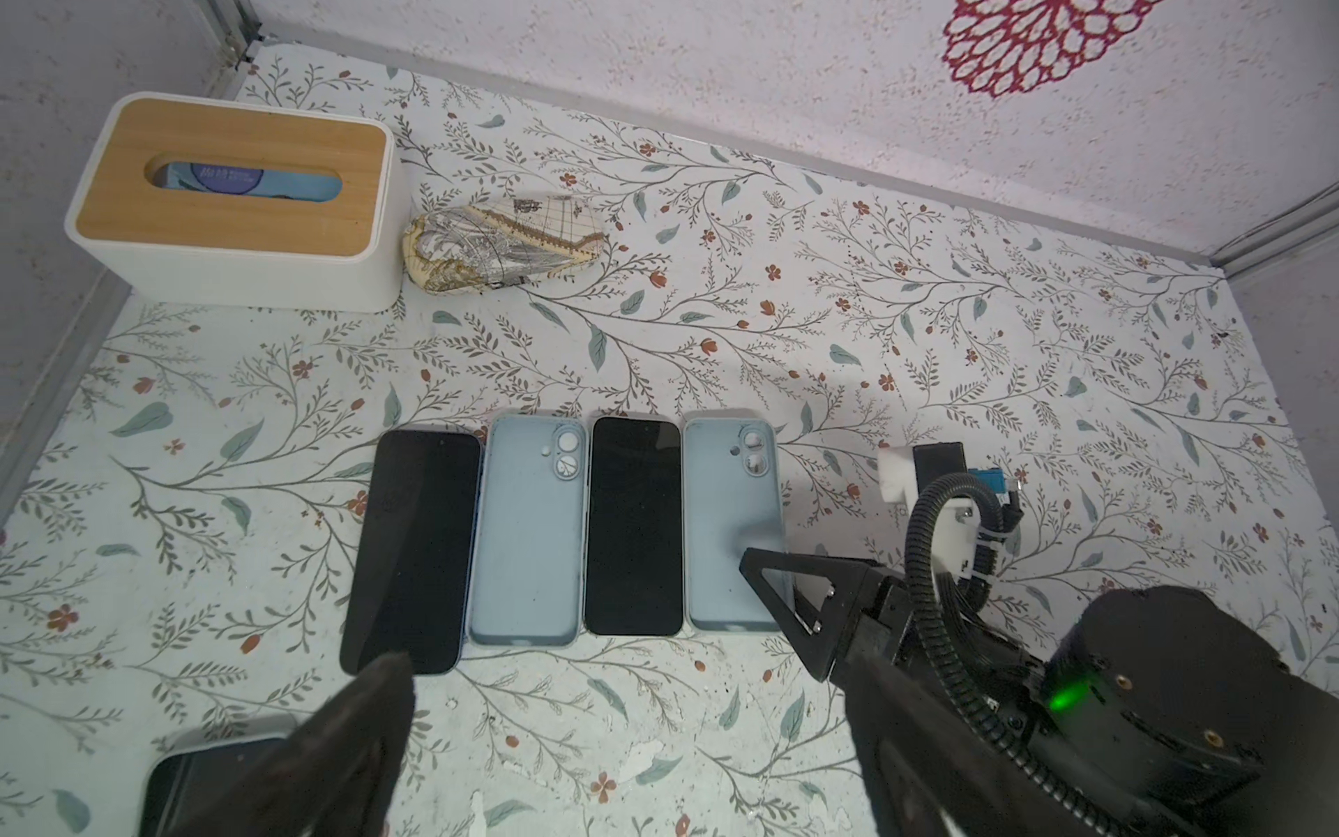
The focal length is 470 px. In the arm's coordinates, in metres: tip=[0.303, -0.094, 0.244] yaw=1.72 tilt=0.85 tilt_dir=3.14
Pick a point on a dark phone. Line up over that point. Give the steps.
Dark phone: pixel (633, 522)
Spot straight below the gripper: (563, 635)
Error right in the picture ≈ 0.046 m
Error up in the picture ≈ 0.070 m
Picture right, in the arm's axes = (cos(yaw), sin(yaw)) = (cos(1.72), sin(1.72)) = (-0.149, 0.989)
Picture up, in the arm's axes = (-sin(yaw), cos(yaw)) = (-0.989, -0.149)
Move = error right × picture right + error up × picture up = 0.046 × (-0.149, 0.989) + 0.070 × (-0.989, -0.149) = (-0.076, 0.035) m
New position = tip + move = (0.303, -0.094) + (-0.076, 0.035) = (0.227, -0.059) m
Length of the move = √((-0.076)² + 0.035²) = 0.084 m
Already lined up (within 0.02 m)? 0.084 ≥ 0.02, so no
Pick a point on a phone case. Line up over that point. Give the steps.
Phone case: pixel (731, 522)
Spot straight below the gripper: (563, 635)
Error right in the picture ≈ 0.122 m
Error up in the picture ≈ 0.073 m
Picture right, in the arm's axes = (cos(yaw), sin(yaw)) = (cos(1.72), sin(1.72)) = (-0.149, 0.989)
Picture up, in the arm's axes = (-sin(yaw), cos(yaw)) = (-0.989, -0.149)
Move = error right × picture right + error up × picture up = 0.122 × (-0.149, 0.989) + 0.073 × (-0.989, -0.149) = (-0.090, 0.110) m
New position = tip + move = (0.303, -0.094) + (-0.090, 0.110) = (0.213, 0.016) m
Length of the move = √((-0.090)² + 0.110²) = 0.142 m
Already lined up (within 0.02 m)? 0.142 ≥ 0.02, so no
